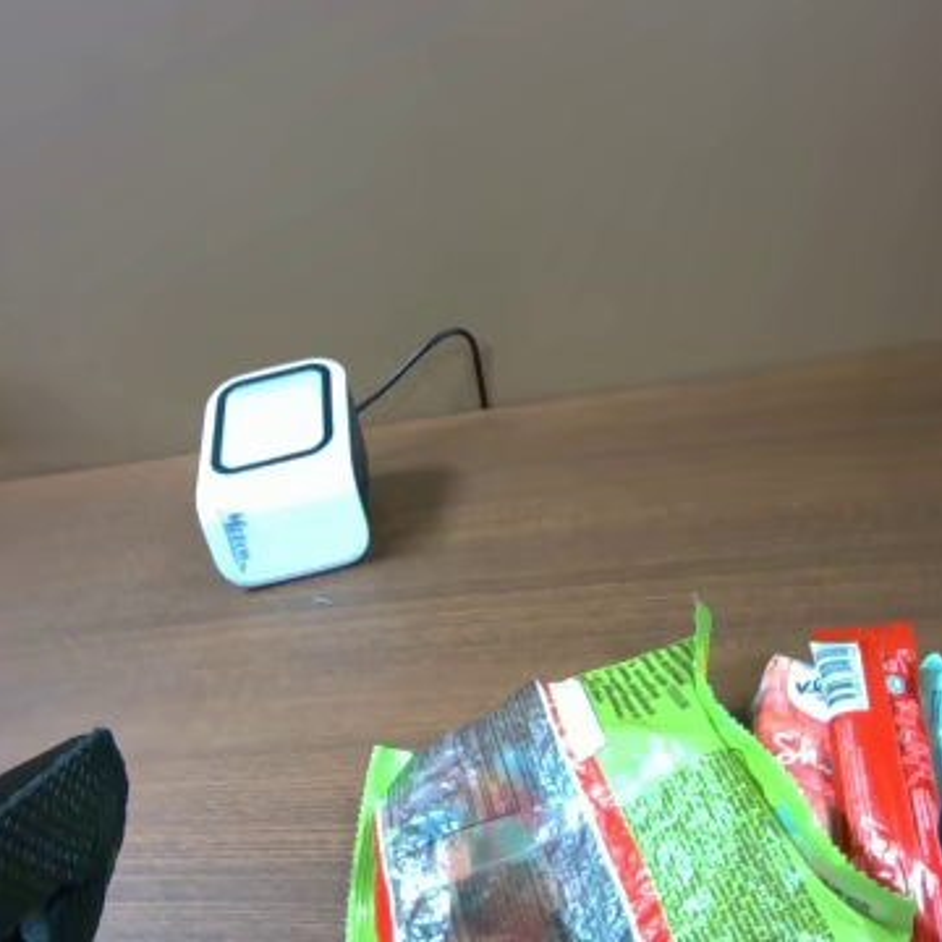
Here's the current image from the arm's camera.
What distance along the pointing axis separates the jaws from the white barcode scanner near [283, 456]?
a. 13.6 cm
b. 36.1 cm
c. 22.2 cm
Answer:
b
How far to the side of the end effector does the white barcode scanner near [283, 456] lie?
a. right by 14.2 cm
b. left by 14.2 cm
Answer:
b
